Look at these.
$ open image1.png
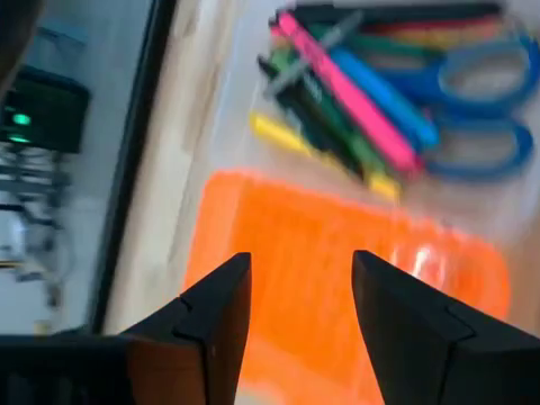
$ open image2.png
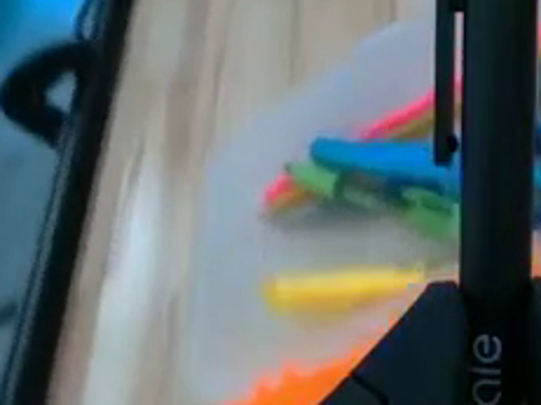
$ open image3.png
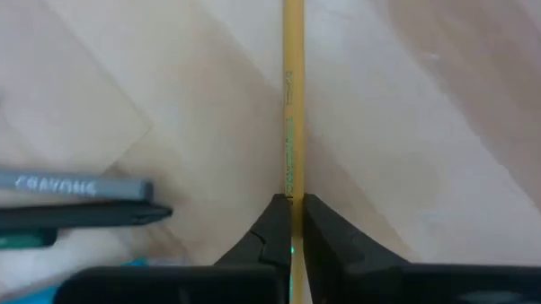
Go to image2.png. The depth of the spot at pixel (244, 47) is 0.495 meters.
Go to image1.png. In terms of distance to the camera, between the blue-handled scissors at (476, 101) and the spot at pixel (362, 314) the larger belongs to the blue-handled scissors at (476, 101).
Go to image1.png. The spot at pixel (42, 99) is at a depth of 2.370 meters.
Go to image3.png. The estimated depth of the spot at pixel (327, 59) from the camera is 0.098 meters.
